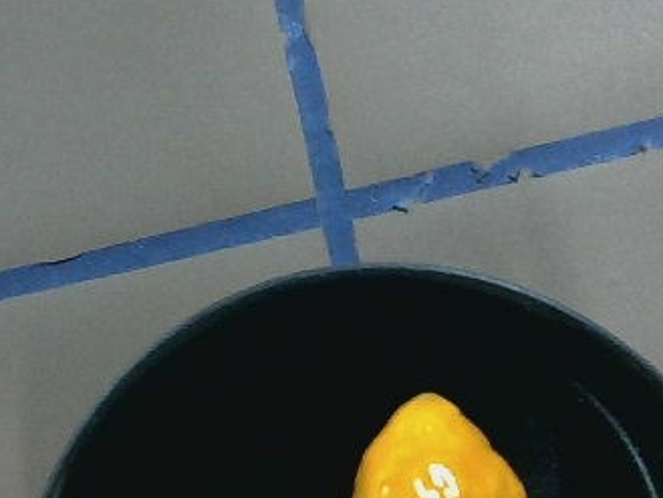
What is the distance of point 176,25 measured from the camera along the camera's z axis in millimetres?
325

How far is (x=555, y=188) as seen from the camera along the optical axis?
29.4 cm

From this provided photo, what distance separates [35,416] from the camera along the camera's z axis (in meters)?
0.32

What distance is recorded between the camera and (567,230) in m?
0.29

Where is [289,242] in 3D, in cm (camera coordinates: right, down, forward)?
(-1.4, -0.2, 30.9)

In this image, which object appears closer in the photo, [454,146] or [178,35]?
[454,146]

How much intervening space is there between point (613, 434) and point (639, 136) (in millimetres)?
93

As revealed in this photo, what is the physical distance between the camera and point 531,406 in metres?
0.28

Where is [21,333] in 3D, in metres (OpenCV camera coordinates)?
(-0.107, 0.029, 0.325)

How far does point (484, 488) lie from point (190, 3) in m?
0.21

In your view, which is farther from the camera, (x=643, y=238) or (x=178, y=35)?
(x=178, y=35)

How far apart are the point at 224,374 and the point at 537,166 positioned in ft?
0.39

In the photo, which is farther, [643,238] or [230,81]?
[230,81]

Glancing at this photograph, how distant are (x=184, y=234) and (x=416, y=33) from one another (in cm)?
10.2

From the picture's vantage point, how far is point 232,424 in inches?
11.66

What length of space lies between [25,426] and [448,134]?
0.572 ft

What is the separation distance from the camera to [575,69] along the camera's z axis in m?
0.30

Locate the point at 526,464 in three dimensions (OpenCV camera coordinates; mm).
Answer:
(60, 66, 283)

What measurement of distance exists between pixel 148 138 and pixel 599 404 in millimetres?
173

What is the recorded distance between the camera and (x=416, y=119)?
0.30 metres

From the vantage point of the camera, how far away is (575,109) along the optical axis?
29.6 centimetres
